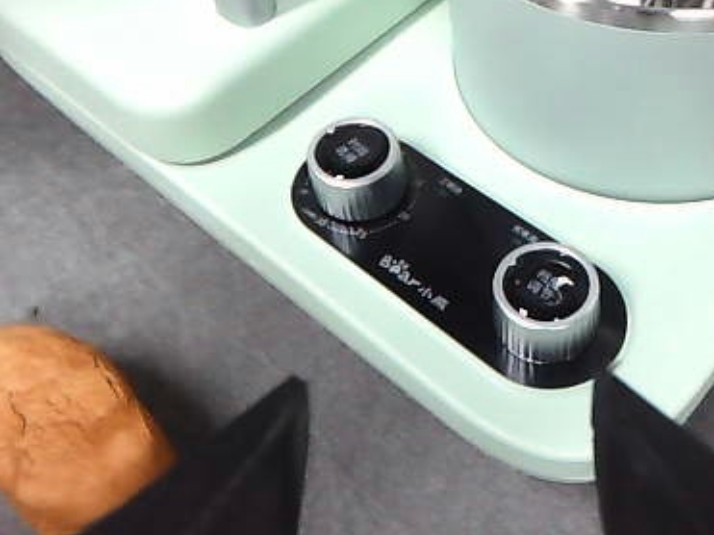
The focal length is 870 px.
With the least rotation, the arm should get the knob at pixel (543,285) off the edge of the image. Should the camera yaw left or right? left
To group a napkin with the knob, which side of the photo, right or left, should it be placed on? right
